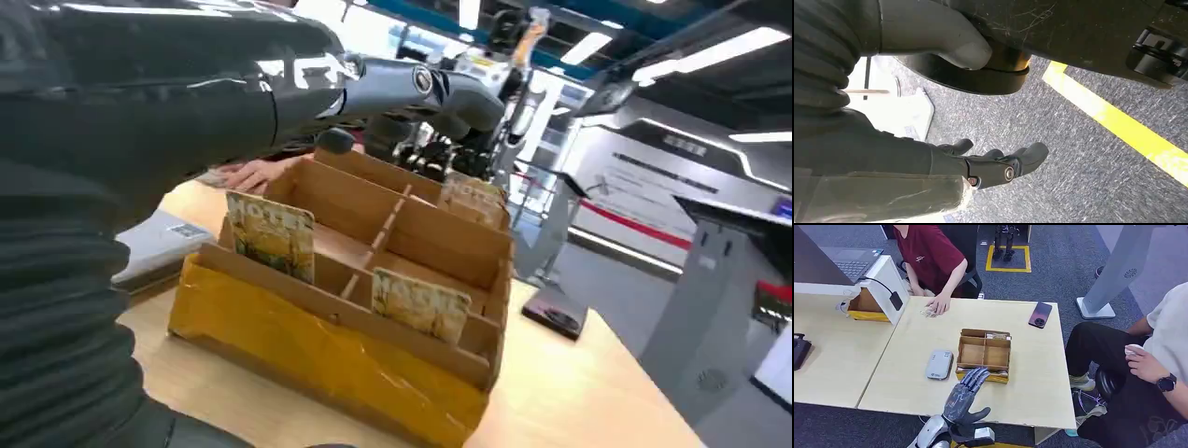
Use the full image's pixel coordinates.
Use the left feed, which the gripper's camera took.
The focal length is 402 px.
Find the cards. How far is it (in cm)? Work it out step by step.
Pixel: (272, 235)
Edge pixels: (227, 224), (313, 248)
Span in pixels = sqrt((313 - 227)**2 + (248 - 224)**2) = 89 px
True span ~ 5.4 cm
Distance from the camera = focal length * true span / span in pixels = 402 * 5.4 / 89 = 24.4 cm
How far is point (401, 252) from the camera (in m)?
0.331
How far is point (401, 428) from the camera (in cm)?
22.8
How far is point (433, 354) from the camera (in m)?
0.218
